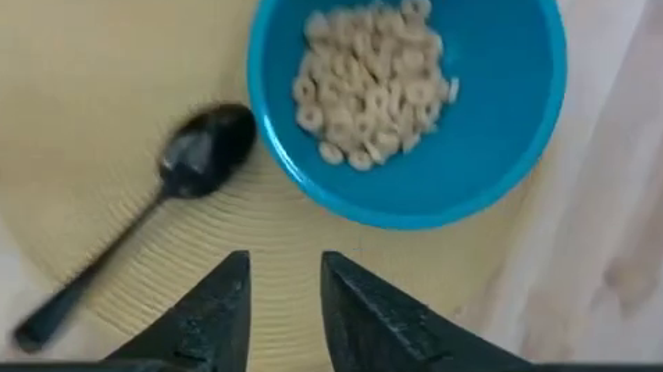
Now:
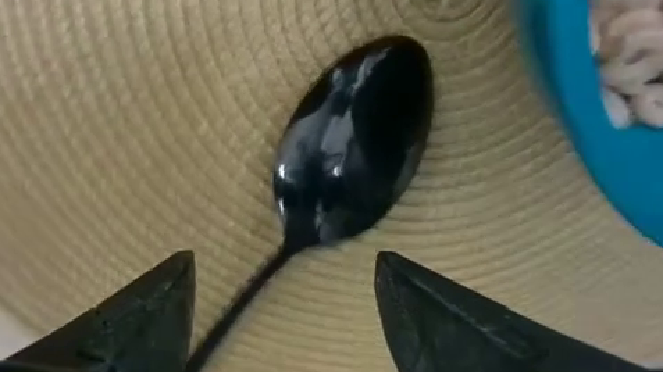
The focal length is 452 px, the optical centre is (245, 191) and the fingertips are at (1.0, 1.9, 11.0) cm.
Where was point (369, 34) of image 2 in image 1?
[224, 99]
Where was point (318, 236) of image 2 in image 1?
[180, 193]
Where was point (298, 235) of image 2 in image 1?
[169, 192]
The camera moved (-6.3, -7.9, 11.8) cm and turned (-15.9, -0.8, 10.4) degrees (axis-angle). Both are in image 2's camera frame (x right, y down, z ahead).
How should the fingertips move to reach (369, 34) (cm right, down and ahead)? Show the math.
Match in image 1: (224, 99)
Lens distortion: small
Corrected for the turn = (224, 99) rotated by (15.9, 0.8, -10.4) degrees = (198, -37)
Disparity in x = 198 - 369 = -171 px
Pixels from centre = 198 - 245 = -47 px
Depth = (focal length × move right - pixels from centre × move ahead) / disparity = (452 × (-6.3) - (-47) × 11.8) / (-171) = (-2847.6 - (-554.6)) / (-171) = -2293 / (-171) = 13.4 cm
Right of the camera = (x - centre x) × depth / focal length = (369 - 245) × 13.4 / 452 = 3.7 cm
Down from the camera = (y - centre y) × depth / focal length = (34 - 191) × 13.4 / 452 = -4.7 cm
From the fingertips = (right, down, depth) - fingertips = (3.7, -4.7, 13.4) - (1.0, 1.9, 11.0) = (2.7, -6.6, 2.4) cm
Between the fingers? no
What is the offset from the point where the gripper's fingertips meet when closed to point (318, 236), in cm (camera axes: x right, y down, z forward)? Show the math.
Match in image 1: (180, 193)
Lens distortion: small
Corrected for the turn = (180, 193) rotated by (15.9, 0.8, -10.4) degrees = (174, 77)
Disparity in y = 77 - 236 = -159 px
Pixels from centre = 77 - 191 = -114 px
Depth = (focal length × move down - pixels from centre × move ahead) / disparity = (452 × (-7.9) - (-114) × 11.8) / (-159) = (-3570.8 - (-1345.2)) / (-159) = -2225.6 / (-159) = 14.0 cm
Right of the camera = (x - centre x) × depth / focal length = (318 - 245) × 14.0 / 452 = 2.3 cm
Down from the camera = (y - centre y) × depth / focal length = (236 - 191) × 14.0 / 452 = 1.4 cm
From the fingertips = (right, down, depth) - fingertips = (2.3, 1.4, 14.0) - (1.0, 1.9, 11.0) = (1.3, -0.5, 3.0) cm
Between the fingers? no
